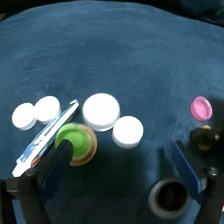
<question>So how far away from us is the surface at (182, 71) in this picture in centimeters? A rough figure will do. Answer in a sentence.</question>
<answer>In this image, the depth of the surface at (182, 71) is roughly 19 cm.</answer>
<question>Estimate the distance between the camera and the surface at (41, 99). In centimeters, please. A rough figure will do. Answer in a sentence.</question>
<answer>The image puts the surface at (41, 99) at a depth of 15 cm.</answer>
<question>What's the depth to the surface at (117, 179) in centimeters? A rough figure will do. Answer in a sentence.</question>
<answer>Seen from the camera, the surface at (117, 179) lies at a depth of 13 cm.</answer>
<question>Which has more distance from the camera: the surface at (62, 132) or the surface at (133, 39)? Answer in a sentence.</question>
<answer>Seen from the camera, of the surface at (133, 39) and the surface at (62, 132) the further one is the surface at (133, 39).</answer>
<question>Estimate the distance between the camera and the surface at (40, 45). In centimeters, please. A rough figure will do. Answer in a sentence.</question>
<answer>In camera coordinates, the surface at (40, 45) has a depth of 21 cm.</answer>
